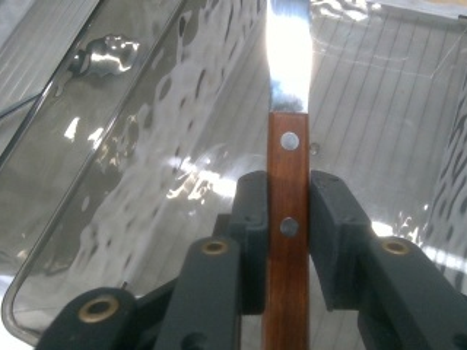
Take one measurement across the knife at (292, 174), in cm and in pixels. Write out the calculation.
Real size: about 1.1 cm
Endpoints: (269, 174), (308, 175)
Size in pixels = sqrt((308 - 269)^2 + (175 - 174)^2) = 39 px
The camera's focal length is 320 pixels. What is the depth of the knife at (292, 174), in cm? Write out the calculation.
Depth = focal length * real size / size in pixels = 320 * 1.1 / 39 = 9.0 cm
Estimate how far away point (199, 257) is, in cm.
6.6
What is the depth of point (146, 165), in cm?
16.3
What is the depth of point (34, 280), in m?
0.117
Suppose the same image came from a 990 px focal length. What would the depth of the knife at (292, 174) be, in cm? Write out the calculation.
Depth = focal length * real size / size in pixels = 990 * 1.1 / 39 = 27.9 cm
